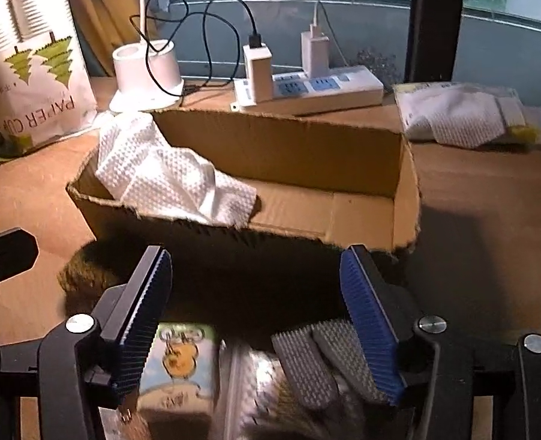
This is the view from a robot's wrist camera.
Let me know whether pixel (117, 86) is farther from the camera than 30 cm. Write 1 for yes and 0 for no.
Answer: 1
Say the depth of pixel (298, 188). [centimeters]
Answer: Estimated at 35.1 cm.
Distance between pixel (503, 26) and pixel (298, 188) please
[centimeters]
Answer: Just about 185.0 cm.
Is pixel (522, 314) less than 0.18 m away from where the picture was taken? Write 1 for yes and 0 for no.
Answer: 0
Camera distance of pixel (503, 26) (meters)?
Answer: 1.431 m or so.
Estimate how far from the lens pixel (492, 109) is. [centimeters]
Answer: Approximately 36.3 cm.
